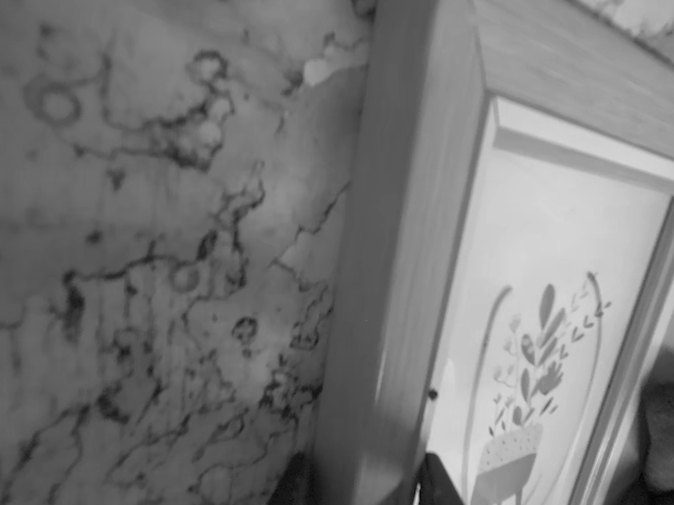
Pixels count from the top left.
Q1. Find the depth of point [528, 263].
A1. It's about 0.099 meters away.

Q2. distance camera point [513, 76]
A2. Depth: 0.071 meters.

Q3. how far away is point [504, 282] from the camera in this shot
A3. Its depth is about 0.097 meters.

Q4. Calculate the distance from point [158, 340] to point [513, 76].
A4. About 0.083 meters.

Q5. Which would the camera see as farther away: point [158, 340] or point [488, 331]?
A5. Point [488, 331], by depth.

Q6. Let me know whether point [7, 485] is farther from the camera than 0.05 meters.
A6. yes

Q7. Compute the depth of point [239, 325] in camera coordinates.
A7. 0.077 meters.

